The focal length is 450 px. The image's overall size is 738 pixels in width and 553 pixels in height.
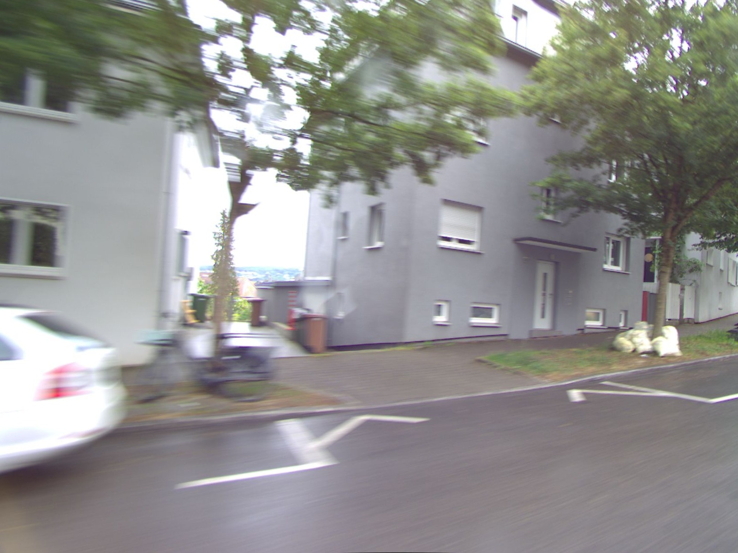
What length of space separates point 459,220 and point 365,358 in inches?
192

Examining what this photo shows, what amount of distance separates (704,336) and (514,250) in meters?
6.07

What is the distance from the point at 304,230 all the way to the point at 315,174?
981cm

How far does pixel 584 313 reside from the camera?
48.4ft

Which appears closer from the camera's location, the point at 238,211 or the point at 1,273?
the point at 238,211

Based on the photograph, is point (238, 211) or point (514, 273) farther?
point (514, 273)

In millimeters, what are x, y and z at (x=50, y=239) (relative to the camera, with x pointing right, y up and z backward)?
(-7537, 845, -11353)

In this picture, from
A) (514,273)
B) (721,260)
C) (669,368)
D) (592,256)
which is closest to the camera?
(669,368)

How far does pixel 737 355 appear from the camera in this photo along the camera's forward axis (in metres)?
10.3

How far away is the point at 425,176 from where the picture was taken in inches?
381

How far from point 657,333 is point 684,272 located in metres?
11.2

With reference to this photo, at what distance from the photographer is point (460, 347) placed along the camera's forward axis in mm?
10807

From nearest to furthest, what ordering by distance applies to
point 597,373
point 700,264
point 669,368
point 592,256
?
1. point 597,373
2. point 669,368
3. point 592,256
4. point 700,264

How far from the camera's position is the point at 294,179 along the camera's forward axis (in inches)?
430

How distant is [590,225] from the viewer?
14.6 metres

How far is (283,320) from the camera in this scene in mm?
15174

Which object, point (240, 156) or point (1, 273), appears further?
point (1, 273)

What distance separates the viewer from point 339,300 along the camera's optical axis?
15568 millimetres

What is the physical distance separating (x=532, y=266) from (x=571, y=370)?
5.49 metres

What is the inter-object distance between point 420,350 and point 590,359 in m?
3.70

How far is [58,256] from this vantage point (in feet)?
29.8

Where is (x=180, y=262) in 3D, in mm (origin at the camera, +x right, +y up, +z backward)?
(-5556, 391, -13886)

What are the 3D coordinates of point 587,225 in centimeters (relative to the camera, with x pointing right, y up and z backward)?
(720, 164, -1452)
